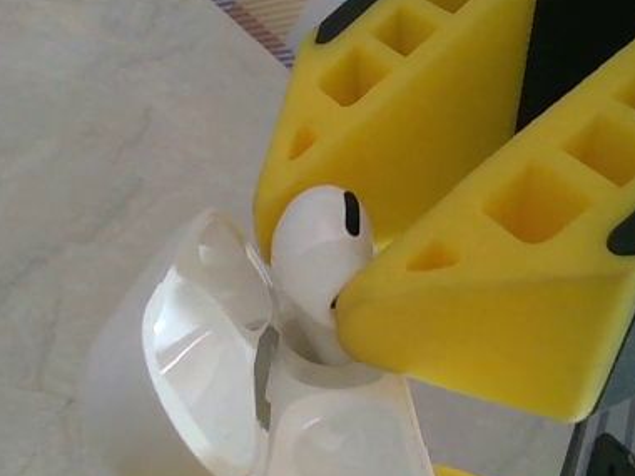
farther of the spot at (x=45, y=92) and the spot at (x=592, y=348) ... spot at (x=45, y=92)
real distance the spot at (x=45, y=92) to the spot at (x=543, y=329) (inches) ... 20.2
the spot at (x=303, y=284) range from camera (inches) ... 3.5
